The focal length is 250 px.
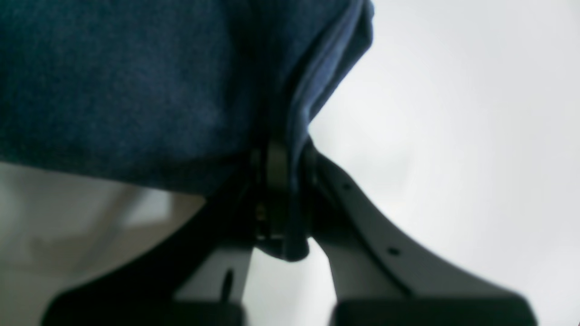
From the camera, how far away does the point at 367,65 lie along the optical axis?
16.6 cm

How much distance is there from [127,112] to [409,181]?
0.18 meters

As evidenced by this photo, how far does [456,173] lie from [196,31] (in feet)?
0.67

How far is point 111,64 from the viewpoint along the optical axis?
4.14 inches

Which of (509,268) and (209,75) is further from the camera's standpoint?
(509,268)

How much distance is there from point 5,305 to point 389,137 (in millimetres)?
233

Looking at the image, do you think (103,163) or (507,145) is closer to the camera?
(103,163)

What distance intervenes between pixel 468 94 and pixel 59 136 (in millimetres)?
257

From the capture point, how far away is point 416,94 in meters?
0.18

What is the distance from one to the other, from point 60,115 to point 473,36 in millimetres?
267

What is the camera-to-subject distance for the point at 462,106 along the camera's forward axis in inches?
7.58

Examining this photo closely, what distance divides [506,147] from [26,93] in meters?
0.32

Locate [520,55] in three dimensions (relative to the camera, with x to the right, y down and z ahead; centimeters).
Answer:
(20.0, -9.4, 21.2)

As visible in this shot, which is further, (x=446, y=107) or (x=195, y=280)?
(x=446, y=107)

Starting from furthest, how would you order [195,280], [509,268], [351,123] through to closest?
1. [509,268]
2. [351,123]
3. [195,280]

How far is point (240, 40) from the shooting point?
4.56 inches

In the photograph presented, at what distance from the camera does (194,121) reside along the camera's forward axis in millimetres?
115

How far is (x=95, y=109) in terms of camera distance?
0.10 metres

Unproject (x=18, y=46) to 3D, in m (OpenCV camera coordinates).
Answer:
(-0.108, -0.046, 0.096)

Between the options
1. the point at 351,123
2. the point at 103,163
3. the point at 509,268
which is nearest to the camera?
the point at 103,163

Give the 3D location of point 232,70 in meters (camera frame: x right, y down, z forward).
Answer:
(-0.028, -0.044, 0.117)

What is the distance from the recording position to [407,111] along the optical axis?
0.18 metres

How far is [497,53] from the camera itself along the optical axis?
0.20 meters
